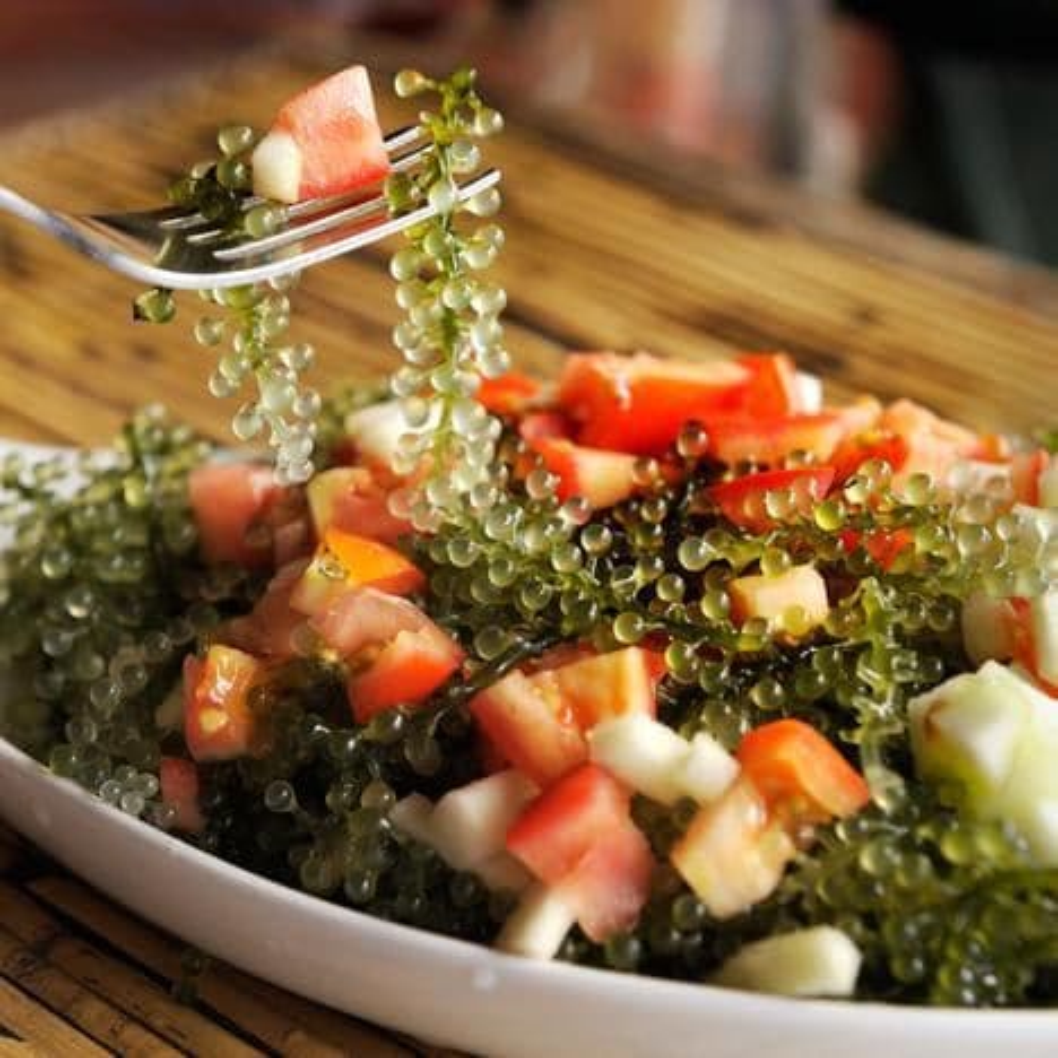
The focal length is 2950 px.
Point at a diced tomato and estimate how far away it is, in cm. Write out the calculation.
Location: (645, 399)
Edge pixels: (559, 405), (744, 389)
Size in pixels = √((744 - 559)² + (405 - 389)²) = 186 px
True size ≈ 2.8 cm
Distance from the camera = focal length × true size / size in pixels = 2950 × 2.8 / 186 = 44.4 cm
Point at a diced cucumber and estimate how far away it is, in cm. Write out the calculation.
Location: (794, 964)
Edge pixels: (713, 975), (860, 959)
Size in pixels = √((860 - 713)² + (975 - 959)²) = 148 px
True size ≈ 1.8 cm
Distance from the camera = focal length × true size / size in pixels = 2950 × 1.8 / 148 = 35.9 cm
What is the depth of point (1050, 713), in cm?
37.3
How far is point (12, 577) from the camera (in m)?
0.441
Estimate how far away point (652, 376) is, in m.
0.440
